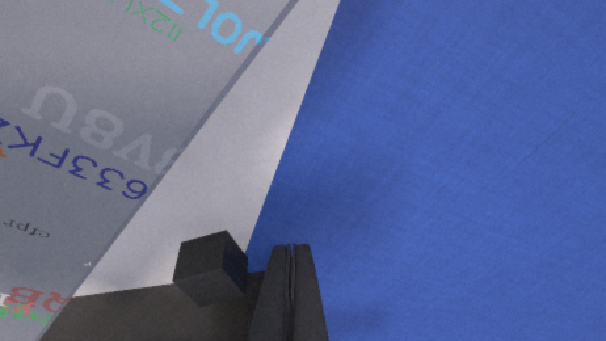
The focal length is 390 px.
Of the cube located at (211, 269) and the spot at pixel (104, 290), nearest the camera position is the cube located at (211, 269).
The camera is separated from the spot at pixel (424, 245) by 14.3 centimeters.
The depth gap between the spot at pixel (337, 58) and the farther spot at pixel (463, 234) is 4.6 centimeters.
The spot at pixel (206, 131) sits 10.5 centimeters from the camera.
